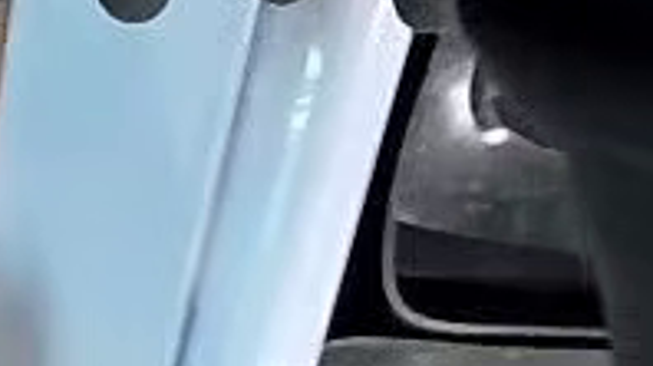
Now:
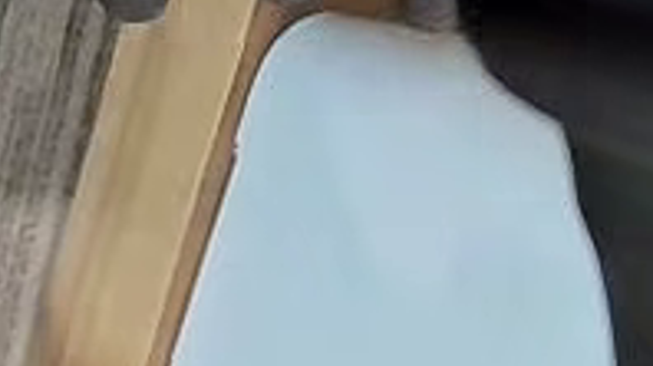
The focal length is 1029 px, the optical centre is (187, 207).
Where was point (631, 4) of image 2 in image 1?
on the gripper
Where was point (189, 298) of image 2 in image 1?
out of view
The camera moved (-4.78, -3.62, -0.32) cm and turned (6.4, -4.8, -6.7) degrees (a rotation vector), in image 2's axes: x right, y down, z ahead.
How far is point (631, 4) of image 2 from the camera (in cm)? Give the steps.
In image 1: it moves with the camera, so can't triangulate
Depth by eye ≈ 5.9 cm
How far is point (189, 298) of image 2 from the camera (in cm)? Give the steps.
In image 1: out of view, so can't triangulate
Depth by eye ≈ 47.1 cm
